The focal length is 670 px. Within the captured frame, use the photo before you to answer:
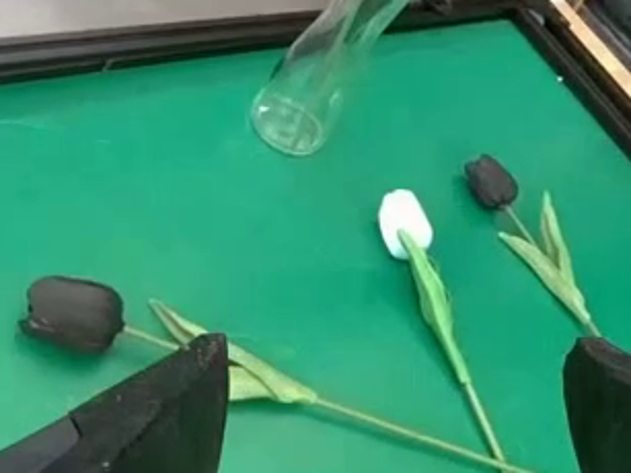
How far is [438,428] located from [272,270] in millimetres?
145

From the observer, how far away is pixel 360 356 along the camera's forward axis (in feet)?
1.38

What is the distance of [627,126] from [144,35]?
1.869 ft

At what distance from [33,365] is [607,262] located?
501 millimetres

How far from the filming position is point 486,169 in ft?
1.83

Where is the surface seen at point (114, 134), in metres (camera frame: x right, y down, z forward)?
(-0.129, -0.065, 0.428)

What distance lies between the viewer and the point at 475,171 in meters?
0.56

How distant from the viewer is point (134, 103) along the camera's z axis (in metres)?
0.45

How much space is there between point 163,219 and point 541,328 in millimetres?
300

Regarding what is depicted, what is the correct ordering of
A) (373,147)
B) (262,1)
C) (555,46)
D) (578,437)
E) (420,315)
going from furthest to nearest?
(262,1), (555,46), (373,147), (420,315), (578,437)

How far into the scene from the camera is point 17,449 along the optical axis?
0.07 metres

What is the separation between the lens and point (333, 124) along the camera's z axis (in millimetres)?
502

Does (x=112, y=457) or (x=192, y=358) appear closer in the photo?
(x=112, y=457)

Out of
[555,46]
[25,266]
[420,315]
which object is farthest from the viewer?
[555,46]

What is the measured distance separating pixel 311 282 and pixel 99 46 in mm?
210

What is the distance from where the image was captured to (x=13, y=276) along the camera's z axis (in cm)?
34.4

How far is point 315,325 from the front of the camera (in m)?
0.42

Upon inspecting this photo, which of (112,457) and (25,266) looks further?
(25,266)

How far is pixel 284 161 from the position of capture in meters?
0.49

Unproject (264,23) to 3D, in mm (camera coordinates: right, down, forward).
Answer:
(-41, -171, 541)

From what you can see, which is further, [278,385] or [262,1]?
[262,1]

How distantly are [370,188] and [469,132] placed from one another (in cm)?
16.2

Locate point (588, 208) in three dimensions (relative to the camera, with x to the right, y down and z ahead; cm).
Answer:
(26.7, -2.7, 64.9)
